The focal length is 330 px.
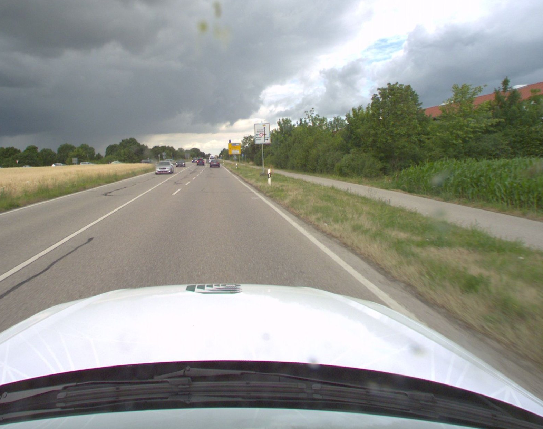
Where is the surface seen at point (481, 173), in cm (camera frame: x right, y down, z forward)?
(738, -158, 1362)

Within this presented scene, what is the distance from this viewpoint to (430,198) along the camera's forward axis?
1366cm

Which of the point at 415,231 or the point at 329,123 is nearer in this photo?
the point at 415,231

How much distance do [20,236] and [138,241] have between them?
280 cm

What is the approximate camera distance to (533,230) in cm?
828

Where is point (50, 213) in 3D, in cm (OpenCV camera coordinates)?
(-687, 5, 949)

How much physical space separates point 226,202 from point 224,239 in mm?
5497

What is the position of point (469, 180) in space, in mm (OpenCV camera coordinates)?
(7302, -1386, 14270)

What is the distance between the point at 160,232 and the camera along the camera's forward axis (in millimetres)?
6836

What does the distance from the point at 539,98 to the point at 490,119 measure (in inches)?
255

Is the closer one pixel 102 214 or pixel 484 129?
pixel 102 214

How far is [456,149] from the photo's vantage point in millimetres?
26342

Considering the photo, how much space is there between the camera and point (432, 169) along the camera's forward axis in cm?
1811

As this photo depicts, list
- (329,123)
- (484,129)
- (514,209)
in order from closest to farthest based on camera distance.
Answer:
(514,209)
(484,129)
(329,123)

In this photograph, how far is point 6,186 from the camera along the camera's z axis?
13488 millimetres

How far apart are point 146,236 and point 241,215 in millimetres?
3172

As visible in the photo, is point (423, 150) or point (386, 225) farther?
point (423, 150)

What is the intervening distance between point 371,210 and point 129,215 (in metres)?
6.24

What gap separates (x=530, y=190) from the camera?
11.1 metres

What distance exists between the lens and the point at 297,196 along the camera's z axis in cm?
1200

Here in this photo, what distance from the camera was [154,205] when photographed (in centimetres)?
1084

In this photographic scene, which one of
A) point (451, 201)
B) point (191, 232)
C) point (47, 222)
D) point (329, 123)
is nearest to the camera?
point (191, 232)

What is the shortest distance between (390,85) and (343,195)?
14651 millimetres
